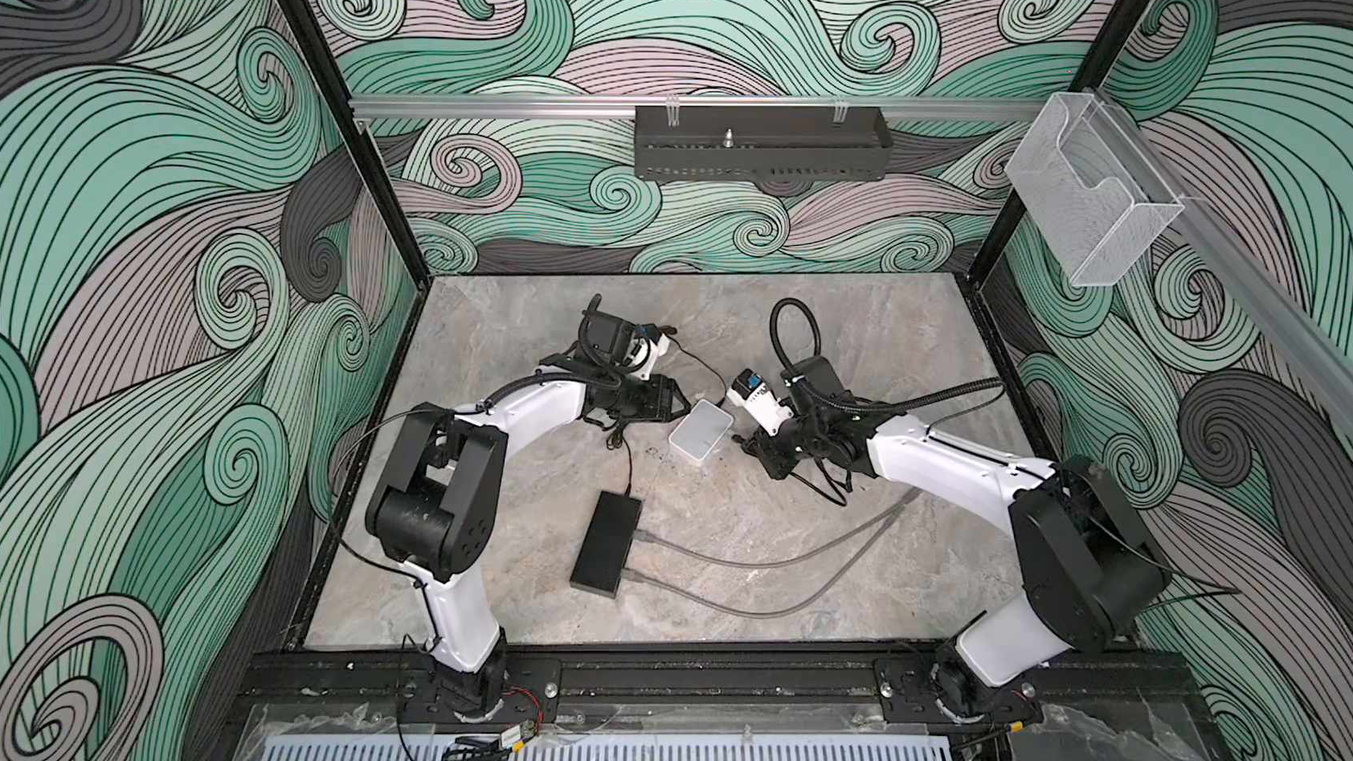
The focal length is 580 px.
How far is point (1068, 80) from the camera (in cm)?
97.2
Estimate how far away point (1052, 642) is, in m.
0.508
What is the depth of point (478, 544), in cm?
51.9
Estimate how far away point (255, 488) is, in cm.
78.9
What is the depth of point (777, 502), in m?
0.924
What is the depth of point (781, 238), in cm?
123.0
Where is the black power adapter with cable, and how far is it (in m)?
(615, 440), 0.984 m
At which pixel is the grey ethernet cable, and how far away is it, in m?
(645, 536), 0.871 m
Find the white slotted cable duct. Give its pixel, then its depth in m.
(278, 754), 0.704 m
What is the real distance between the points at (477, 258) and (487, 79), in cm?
41.3
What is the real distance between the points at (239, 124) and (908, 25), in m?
0.964
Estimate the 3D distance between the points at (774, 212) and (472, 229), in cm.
62.0
